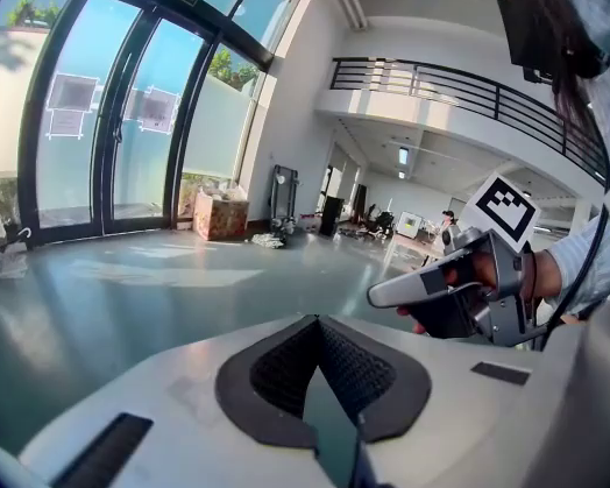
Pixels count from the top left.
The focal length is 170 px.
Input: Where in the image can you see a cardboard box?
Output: (220, 214)
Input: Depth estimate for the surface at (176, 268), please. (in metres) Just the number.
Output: 1.33
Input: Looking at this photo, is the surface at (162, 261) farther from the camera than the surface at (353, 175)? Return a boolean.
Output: False
